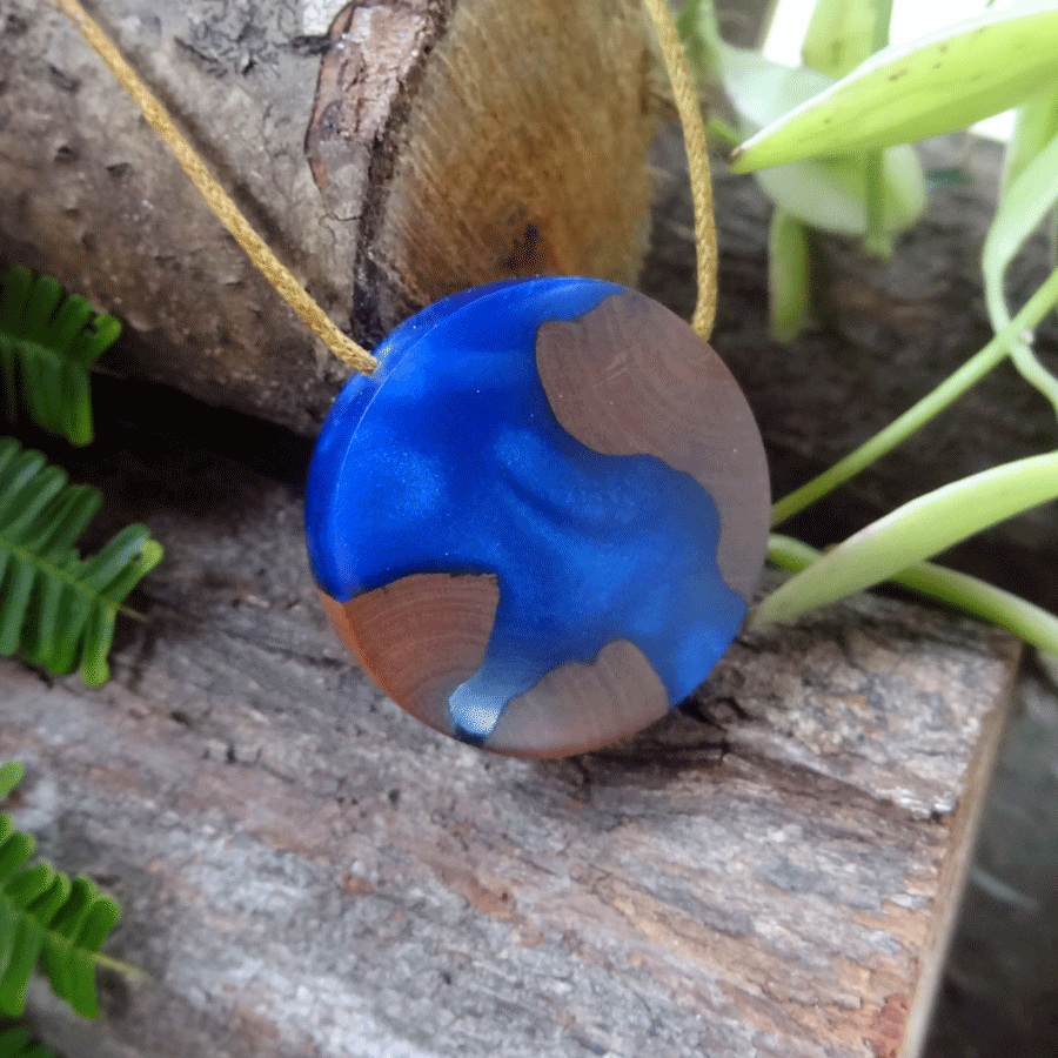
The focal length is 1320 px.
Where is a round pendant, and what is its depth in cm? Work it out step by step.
Location: (538, 514)
Edges: (475, 743), (605, 285)
Size in the image = sqrt((605 - 475)^2 + (743 - 285)^2) = 476 px
Real size ≈ 3.9 cm
Depth = focal length * real size / size in the image = 1320 * 3.9 / 476 = 10.8 cm
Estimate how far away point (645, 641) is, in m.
0.113
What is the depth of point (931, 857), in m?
0.110
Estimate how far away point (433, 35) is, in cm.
10.5
